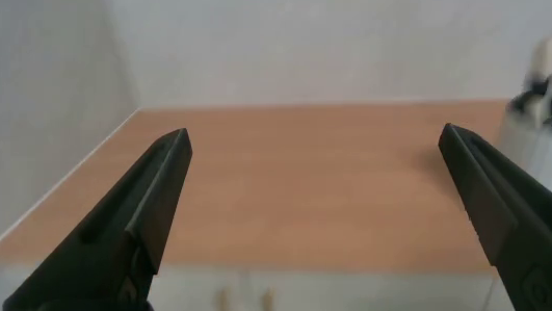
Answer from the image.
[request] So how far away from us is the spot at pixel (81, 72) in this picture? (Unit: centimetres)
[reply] 80.7
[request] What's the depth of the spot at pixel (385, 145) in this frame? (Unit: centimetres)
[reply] 76.7
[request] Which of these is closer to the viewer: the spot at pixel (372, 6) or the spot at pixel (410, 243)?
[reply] spot at pixel (410, 243)
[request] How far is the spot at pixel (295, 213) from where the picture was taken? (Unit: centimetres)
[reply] 59.6
